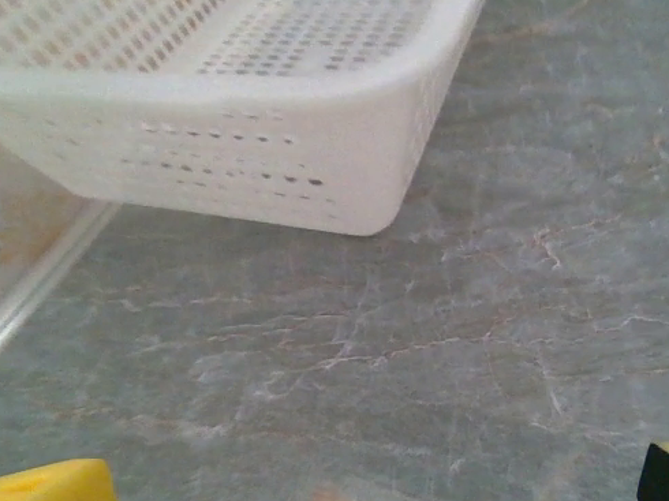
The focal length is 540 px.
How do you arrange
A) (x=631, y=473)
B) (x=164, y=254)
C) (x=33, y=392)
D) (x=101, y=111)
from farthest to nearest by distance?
(x=164, y=254) > (x=33, y=392) > (x=101, y=111) > (x=631, y=473)

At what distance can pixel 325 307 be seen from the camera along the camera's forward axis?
0.233m

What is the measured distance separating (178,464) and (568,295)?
16.6 centimetres

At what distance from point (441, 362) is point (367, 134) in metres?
0.092

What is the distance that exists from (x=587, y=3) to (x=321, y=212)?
10.37 inches

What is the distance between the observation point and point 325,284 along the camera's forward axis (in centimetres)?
24.1

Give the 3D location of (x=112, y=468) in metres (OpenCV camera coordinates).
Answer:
(-0.083, 0.082, 0.203)

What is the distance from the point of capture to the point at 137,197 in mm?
275

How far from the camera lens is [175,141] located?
0.197 meters

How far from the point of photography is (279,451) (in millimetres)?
195

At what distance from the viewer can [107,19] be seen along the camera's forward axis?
347 millimetres

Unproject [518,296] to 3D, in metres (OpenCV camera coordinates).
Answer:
(0.076, 0.019, 0.217)

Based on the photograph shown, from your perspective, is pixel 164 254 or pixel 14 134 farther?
pixel 164 254

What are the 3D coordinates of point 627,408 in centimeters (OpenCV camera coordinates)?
(10.3, 5.6, 17.9)

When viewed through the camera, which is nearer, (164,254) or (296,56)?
(164,254)

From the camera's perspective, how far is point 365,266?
243 millimetres

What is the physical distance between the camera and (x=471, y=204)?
256mm

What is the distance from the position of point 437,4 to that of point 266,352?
0.144 meters

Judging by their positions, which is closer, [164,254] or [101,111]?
[101,111]

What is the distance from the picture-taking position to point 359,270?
24.2cm

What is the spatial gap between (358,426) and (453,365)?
0.142 ft

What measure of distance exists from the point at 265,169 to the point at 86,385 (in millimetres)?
120

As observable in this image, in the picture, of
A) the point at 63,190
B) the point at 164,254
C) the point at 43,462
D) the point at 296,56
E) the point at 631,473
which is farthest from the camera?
the point at 296,56
